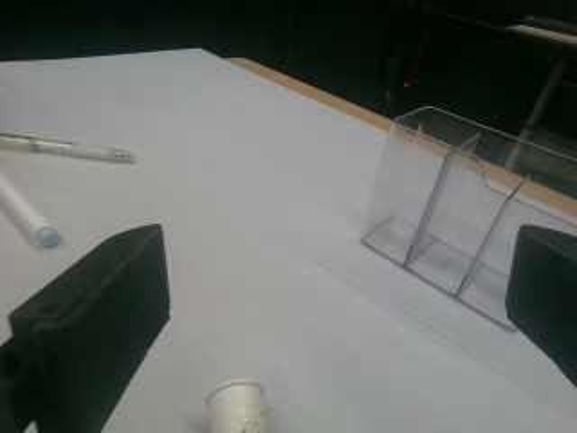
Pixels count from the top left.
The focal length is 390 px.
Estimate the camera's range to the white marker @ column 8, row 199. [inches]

11.2

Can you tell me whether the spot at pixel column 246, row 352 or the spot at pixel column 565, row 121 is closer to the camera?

spot at pixel column 246, row 352

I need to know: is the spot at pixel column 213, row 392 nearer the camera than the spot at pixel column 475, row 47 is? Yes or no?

yes

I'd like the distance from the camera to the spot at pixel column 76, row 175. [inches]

13.1

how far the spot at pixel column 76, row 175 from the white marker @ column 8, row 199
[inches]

2.2

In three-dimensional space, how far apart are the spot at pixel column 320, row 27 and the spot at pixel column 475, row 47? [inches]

30.0

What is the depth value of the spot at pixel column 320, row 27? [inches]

60.0

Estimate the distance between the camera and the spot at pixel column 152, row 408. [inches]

7.2

